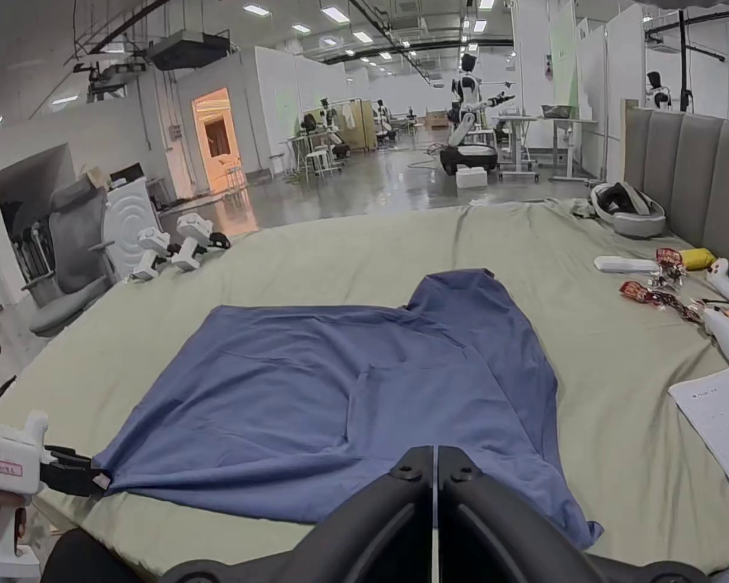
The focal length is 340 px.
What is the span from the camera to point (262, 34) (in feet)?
20.20

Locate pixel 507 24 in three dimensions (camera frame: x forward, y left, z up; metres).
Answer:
(5.319, -2.665, 5.796)

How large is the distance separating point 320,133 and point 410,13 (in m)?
3.60

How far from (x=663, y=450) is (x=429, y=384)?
300 millimetres

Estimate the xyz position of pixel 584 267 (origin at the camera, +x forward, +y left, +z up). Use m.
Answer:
(0.606, -0.456, 0.056)

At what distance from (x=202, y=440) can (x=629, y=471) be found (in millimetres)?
518

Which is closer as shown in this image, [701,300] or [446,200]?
[701,300]

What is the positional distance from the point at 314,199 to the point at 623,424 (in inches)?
169.12

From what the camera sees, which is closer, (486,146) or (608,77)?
(608,77)

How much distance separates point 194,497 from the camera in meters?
0.32

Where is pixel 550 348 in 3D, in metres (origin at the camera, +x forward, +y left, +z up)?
(0.432, -0.266, -0.082)

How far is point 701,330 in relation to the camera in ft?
1.18

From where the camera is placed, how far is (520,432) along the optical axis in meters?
0.32

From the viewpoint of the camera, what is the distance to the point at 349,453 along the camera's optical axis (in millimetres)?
343

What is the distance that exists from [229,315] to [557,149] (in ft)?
17.12

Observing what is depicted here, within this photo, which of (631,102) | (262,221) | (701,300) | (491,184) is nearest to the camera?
(701,300)

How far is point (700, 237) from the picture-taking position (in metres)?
0.53

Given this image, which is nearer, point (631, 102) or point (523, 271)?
point (523, 271)

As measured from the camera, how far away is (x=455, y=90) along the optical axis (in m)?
3.67

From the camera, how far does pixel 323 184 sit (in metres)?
5.11

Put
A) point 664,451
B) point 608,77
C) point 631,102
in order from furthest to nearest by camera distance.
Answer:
point 608,77
point 631,102
point 664,451

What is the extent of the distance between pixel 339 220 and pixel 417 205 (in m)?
2.12

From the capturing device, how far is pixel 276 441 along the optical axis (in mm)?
389
